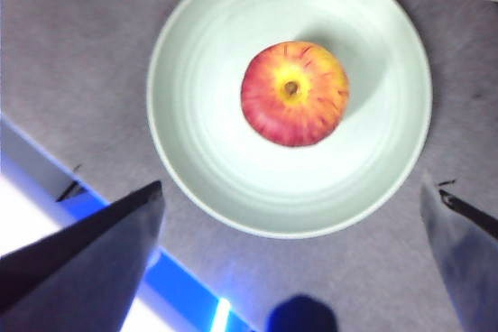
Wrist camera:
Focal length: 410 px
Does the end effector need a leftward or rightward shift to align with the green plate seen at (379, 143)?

Right, judging by the image.

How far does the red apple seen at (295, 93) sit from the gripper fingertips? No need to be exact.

The gap is 11 cm.

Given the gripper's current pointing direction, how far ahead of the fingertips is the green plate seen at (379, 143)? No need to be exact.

16 cm from the fingertips.

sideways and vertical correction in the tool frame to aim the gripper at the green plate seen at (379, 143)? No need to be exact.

Shift 6 cm right and 6 cm down.

